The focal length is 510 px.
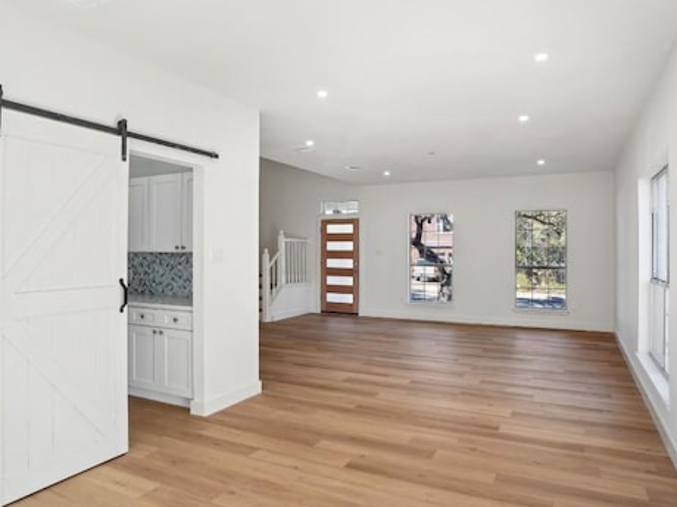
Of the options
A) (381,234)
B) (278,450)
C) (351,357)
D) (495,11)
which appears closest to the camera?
(495,11)

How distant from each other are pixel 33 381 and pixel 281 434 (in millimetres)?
1719

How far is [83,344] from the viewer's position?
3189mm

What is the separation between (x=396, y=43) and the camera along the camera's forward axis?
128 inches

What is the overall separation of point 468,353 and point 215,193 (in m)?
4.16

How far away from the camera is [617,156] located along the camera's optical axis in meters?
7.20

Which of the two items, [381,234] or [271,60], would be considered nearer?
[271,60]

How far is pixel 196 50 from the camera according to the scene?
337 cm

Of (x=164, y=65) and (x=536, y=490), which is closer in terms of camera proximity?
(x=536, y=490)

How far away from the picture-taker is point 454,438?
3773 mm

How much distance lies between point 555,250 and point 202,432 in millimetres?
7234

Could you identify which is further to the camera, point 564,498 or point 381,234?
point 381,234

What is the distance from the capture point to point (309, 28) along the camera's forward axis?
303cm

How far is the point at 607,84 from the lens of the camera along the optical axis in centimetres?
409

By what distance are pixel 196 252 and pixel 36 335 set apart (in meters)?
1.49

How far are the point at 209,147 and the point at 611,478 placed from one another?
3641mm

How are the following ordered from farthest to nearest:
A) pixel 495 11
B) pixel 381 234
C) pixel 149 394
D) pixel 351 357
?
pixel 381 234
pixel 351 357
pixel 149 394
pixel 495 11

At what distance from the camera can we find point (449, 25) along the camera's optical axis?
3.01 metres

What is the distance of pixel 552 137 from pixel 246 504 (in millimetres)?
5124

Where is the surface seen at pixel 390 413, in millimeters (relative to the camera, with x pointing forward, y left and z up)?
(4331, -433, -1335)

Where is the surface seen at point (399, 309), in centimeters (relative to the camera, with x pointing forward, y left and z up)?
(1019, -120, -110)

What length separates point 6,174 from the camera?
108 inches

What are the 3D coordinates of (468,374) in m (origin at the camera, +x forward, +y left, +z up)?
(5.72, -1.43, -1.32)
